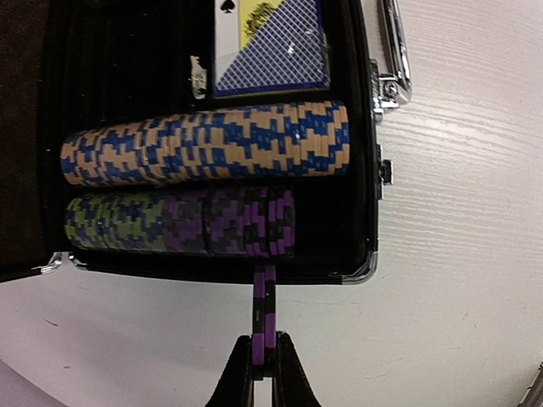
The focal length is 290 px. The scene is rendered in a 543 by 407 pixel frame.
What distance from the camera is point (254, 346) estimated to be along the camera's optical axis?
0.266ft

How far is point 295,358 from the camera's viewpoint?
7.5cm

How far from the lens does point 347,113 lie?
0.443 feet

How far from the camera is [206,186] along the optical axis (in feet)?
0.518

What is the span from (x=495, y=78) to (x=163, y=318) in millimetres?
315

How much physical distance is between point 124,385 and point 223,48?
31.7 cm

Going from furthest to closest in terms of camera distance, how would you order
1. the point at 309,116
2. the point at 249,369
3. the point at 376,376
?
the point at 376,376, the point at 309,116, the point at 249,369

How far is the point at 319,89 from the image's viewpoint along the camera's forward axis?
14.6cm

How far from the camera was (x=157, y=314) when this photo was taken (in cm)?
21.2

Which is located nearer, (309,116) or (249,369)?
(249,369)

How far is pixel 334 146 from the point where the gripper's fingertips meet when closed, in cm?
9.2

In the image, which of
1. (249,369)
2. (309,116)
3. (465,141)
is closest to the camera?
(249,369)

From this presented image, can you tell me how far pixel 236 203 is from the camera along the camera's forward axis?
0.476ft

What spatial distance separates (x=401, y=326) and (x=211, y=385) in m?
0.165

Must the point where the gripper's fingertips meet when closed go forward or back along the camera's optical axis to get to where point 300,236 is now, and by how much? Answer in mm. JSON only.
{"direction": "forward", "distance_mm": 59}

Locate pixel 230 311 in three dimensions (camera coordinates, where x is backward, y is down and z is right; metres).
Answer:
(-0.200, 0.083, -0.024)

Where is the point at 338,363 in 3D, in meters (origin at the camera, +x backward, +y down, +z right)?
(-0.191, 0.126, 0.057)

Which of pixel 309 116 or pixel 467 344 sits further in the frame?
pixel 467 344

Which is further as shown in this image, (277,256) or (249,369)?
(277,256)

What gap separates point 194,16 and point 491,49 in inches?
8.45

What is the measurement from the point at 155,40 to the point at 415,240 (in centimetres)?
22.9

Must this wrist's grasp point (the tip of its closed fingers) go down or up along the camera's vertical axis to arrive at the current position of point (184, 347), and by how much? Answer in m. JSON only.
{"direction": "down", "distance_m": 0.070}

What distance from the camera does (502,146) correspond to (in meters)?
0.154

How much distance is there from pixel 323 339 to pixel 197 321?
97 mm

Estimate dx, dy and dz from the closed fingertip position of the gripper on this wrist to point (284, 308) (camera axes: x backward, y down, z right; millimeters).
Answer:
(-99, 24, 15)

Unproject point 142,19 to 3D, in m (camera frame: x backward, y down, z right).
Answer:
(-0.179, -0.137, -0.092)

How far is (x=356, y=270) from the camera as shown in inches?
5.74
